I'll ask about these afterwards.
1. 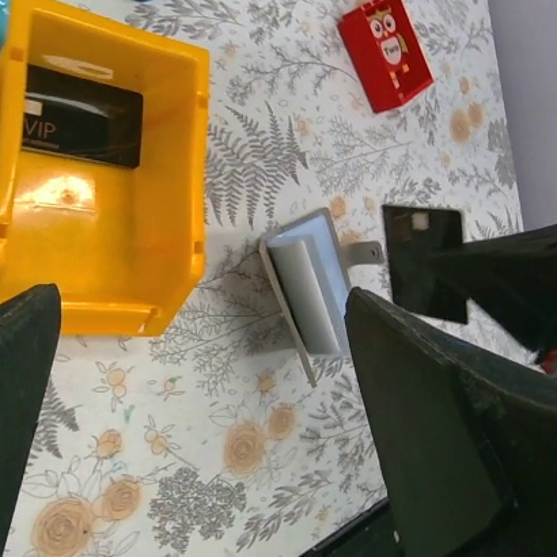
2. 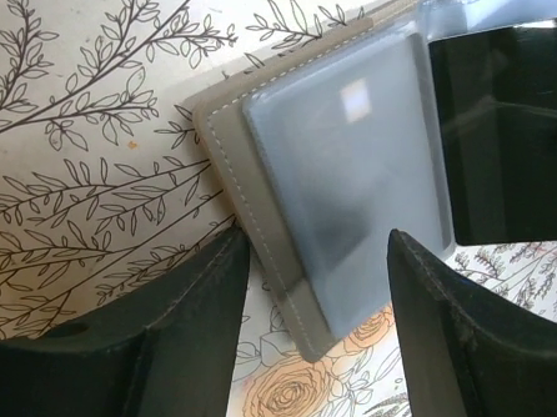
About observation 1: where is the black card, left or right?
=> Left.
